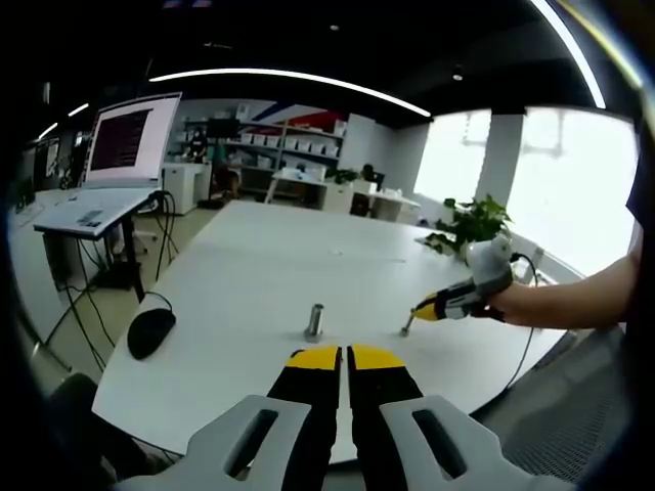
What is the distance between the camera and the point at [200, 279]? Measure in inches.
16 inches
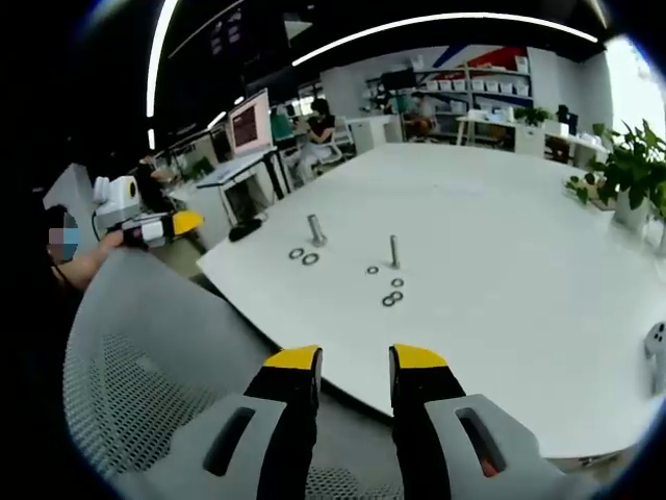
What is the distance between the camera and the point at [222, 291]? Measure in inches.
16 inches
